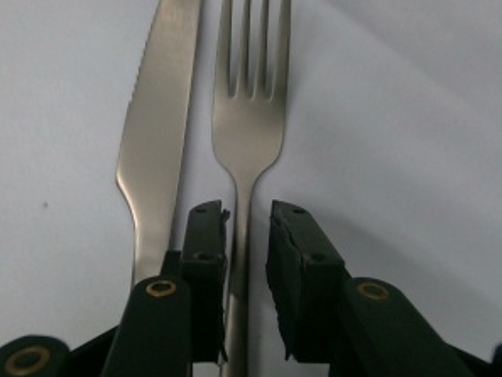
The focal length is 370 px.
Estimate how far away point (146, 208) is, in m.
0.118
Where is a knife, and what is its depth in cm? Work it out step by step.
Position in the image: (156, 120)
Opposite edges: (123, 136), (183, 144)
Apparent span = √((183 − 123)² + (144 − 136)²) = 61 px
Physical span ≈ 2.0 cm
Distance from the camera = focal length × physical span ÷ apparent span = 370 × 2.0 ÷ 61 = 12.1 cm
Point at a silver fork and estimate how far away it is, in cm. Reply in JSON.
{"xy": [251, 103], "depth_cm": 11.7}
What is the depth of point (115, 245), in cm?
11.8
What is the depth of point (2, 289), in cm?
12.0
